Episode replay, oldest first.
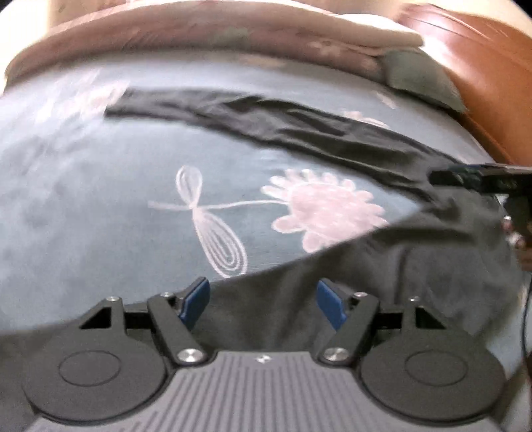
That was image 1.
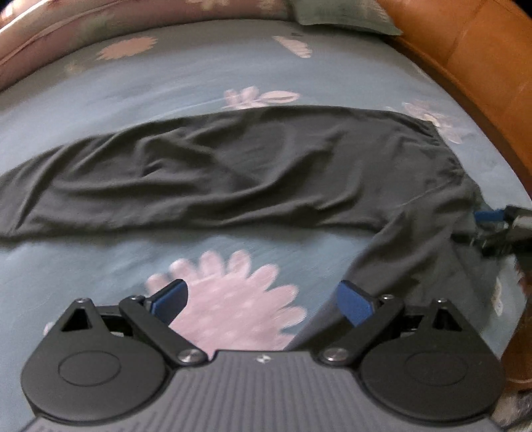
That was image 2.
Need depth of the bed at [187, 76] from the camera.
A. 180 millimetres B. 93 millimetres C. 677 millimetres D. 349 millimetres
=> D
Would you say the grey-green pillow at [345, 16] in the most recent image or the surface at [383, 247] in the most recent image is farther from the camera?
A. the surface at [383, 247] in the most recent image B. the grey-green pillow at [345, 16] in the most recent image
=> B
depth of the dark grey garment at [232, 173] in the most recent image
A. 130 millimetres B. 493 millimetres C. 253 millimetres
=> C
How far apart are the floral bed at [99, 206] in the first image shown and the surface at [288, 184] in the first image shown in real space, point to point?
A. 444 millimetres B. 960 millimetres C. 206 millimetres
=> C
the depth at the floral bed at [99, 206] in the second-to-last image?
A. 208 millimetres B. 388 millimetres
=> A
